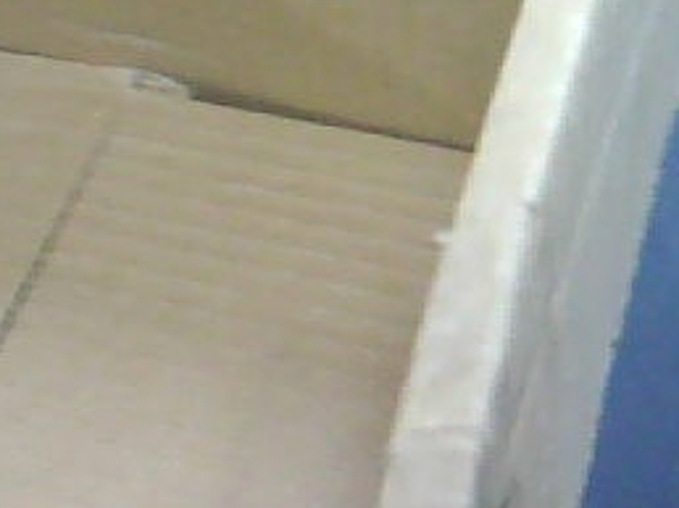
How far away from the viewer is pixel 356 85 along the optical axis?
0.340 meters

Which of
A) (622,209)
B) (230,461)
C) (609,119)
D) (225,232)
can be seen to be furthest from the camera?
(225,232)

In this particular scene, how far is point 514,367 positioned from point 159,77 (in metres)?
0.280

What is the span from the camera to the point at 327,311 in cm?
32.9

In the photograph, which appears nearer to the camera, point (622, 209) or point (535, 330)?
point (535, 330)

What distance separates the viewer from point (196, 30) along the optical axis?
346 mm

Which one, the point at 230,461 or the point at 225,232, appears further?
the point at 225,232

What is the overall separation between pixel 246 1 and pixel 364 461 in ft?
0.390

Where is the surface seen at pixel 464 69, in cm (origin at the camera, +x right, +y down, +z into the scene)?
(3.1, -4.6, 32.5)

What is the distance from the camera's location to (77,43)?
37.2cm

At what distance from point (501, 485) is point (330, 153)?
0.254 m

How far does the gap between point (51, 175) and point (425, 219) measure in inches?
4.26

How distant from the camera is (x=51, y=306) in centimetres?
34.3

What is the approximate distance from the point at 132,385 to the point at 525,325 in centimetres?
23.4

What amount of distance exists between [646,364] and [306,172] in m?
0.123

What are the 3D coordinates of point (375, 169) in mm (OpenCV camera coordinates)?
(10, -23, 349)

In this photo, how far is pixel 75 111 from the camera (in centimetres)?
37.8

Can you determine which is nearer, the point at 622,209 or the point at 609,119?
the point at 609,119

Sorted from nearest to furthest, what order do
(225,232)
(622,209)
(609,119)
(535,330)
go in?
(535,330), (609,119), (622,209), (225,232)

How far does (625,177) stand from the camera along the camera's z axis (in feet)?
0.552

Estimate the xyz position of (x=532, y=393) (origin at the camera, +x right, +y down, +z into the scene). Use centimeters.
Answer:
(1.7, 1.2, 11.6)

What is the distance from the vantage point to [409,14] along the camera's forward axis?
31.1cm

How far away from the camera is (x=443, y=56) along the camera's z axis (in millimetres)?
321
